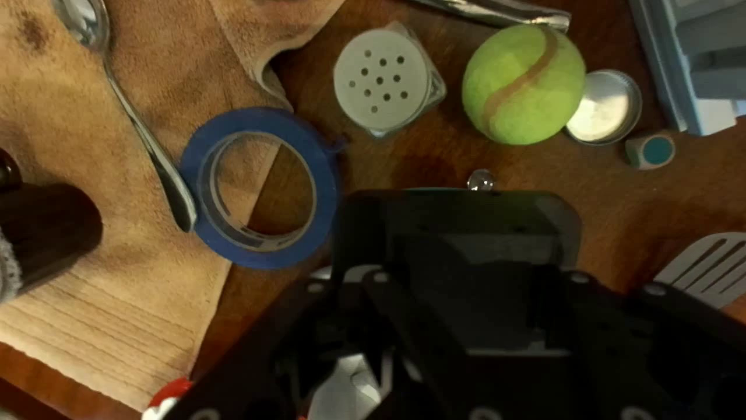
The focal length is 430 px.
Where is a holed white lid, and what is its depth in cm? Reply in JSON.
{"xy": [382, 78], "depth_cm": 17.7}
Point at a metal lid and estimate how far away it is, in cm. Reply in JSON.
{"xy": [604, 108], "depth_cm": 26.0}
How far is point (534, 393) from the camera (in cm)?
8.5
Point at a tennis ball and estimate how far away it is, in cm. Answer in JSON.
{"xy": [524, 84], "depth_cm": 20.2}
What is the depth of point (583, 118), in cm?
26.4
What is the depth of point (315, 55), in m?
0.279
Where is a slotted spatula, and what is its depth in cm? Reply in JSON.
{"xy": [708, 266], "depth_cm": 24.8}
